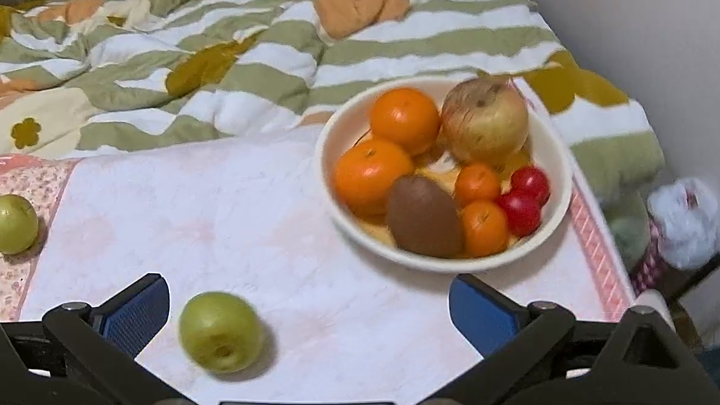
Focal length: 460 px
If you scatter-plot the objects' pixel coordinates on matplotlib's default y-up axes without inverting them, which of the red oval fruit near <528, 179> or the small green fruit near <219, 330> is plotted lower?
Options: the red oval fruit | the small green fruit
the red oval fruit
Suppose the red oval fruit near <528, 179> and the small green fruit near <219, 330> switched positions. On which side of the small green fruit near <219, 330> would the red oval fruit near <528, 179> then be, left or right?
Options: right | left
left
Does nudging the small green fruit near <219, 330> on its left side, as the camera sees it, move it closer or farther, relative to the kiwi?
Options: farther | closer
closer
